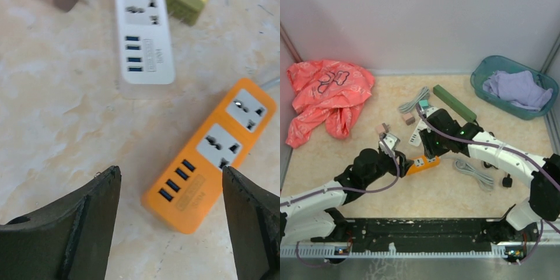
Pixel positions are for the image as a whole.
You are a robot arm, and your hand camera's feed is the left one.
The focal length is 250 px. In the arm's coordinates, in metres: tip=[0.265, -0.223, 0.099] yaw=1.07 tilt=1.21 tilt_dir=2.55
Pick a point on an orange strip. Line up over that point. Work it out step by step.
Orange strip: pixel (212, 154)
Spot straight below the gripper: (154, 186)
Offset right in the image ≈ 0.049 m
Offset up in the image ≈ 0.029 m
Image right, in the arm's axes = (cos(yaw), sin(yaw)) = (cos(1.07), sin(1.07)) = (0.480, 0.877)
Image up, in the arm's axes = (-sin(yaw), cos(yaw)) = (-0.877, 0.480)
Move = offset right · image right + offset up · image up = 0.049 · (0.480, 0.877) + 0.029 · (-0.877, 0.480) = (-0.002, 0.057) m
New position = tip + move = (0.265, -0.223) + (-0.002, 0.057) = (0.263, -0.166) m
Distance to move = √((-0.002)² + 0.057²) = 0.057 m
Lined up before the move (within 0.02 m)? 0.057 ≥ 0.02, so no
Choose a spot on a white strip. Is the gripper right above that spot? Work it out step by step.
White strip: pixel (144, 44)
Spot straight below the gripper: (154, 186)
Offset right in the image ≈ -0.014 m
Offset up in the image ≈ 0.128 m
Image right, in the arm's axes = (cos(yaw), sin(yaw)) = (cos(1.07), sin(1.07)) = (0.480, 0.877)
Image up, in the arm's axes = (-sin(yaw), cos(yaw)) = (-0.877, 0.480)
Move = offset right · image right + offset up · image up = -0.014 · (0.480, 0.877) + 0.128 · (-0.877, 0.480) = (-0.119, 0.049) m
New position = tip + move = (0.265, -0.223) + (-0.119, 0.049) = (0.146, -0.174) m
Distance to move = √((-0.119)² + 0.049²) = 0.129 m
Lined up (within 0.02 m)? 0.129 ≥ 0.02, so no
